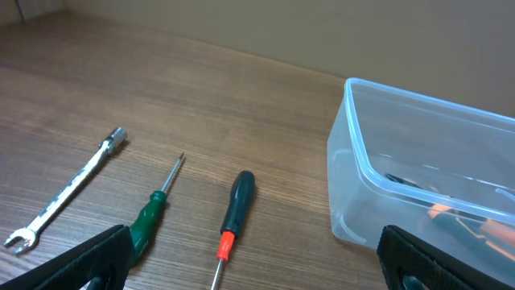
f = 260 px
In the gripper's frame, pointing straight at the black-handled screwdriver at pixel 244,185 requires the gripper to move down.
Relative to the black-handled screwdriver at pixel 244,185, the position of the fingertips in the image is lower.
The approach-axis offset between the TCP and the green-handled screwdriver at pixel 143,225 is 97 mm.
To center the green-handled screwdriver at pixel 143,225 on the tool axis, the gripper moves 96 mm left and 86 mm down.
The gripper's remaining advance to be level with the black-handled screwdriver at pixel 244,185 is 153 mm.
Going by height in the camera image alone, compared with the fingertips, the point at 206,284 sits lower.
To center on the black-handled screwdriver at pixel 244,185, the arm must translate left.
